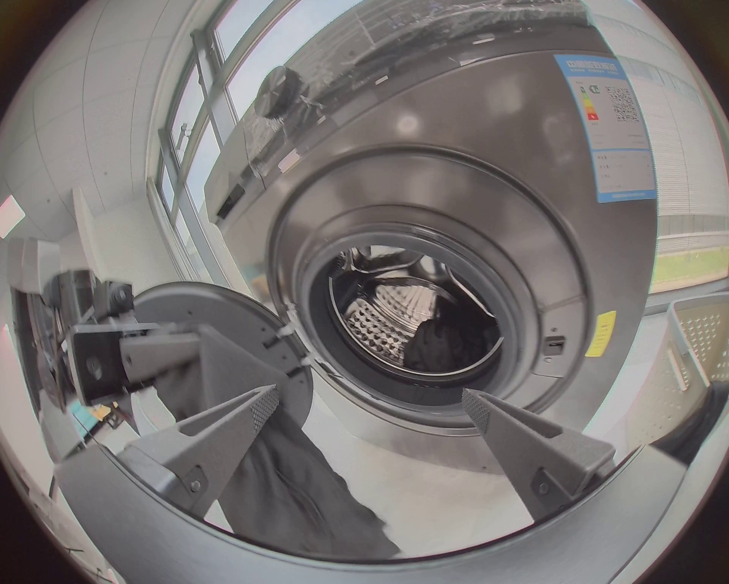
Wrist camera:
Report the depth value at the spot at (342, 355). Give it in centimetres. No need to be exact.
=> 38 centimetres.
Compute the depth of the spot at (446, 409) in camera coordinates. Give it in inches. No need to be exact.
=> 11 inches.
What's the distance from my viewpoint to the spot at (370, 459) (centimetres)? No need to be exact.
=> 50 centimetres.
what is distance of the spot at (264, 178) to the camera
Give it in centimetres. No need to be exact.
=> 21 centimetres.
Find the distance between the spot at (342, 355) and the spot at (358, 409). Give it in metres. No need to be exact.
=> 0.15 metres.
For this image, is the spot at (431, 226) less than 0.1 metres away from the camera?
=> No.
